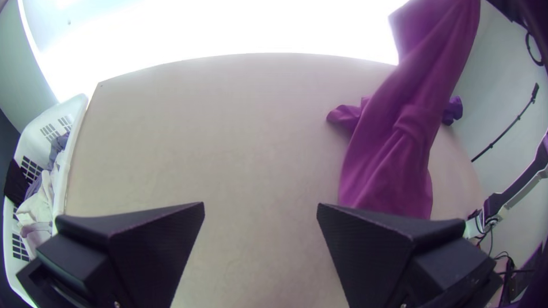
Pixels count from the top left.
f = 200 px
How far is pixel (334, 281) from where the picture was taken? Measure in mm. ~248 millimeters
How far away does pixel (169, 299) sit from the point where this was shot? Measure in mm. ~61 millimeters
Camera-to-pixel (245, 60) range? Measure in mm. ~486 millimeters
